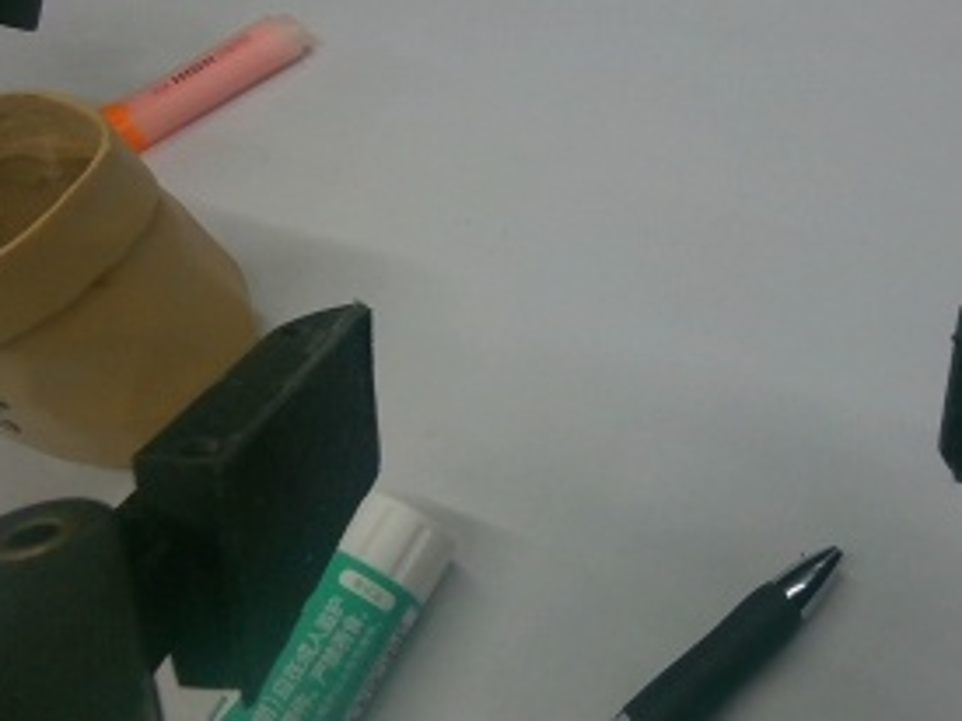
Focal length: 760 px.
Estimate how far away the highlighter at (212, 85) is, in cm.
31.8
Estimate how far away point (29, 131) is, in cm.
19.8
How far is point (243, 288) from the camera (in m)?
0.22
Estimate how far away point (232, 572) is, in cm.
6.5
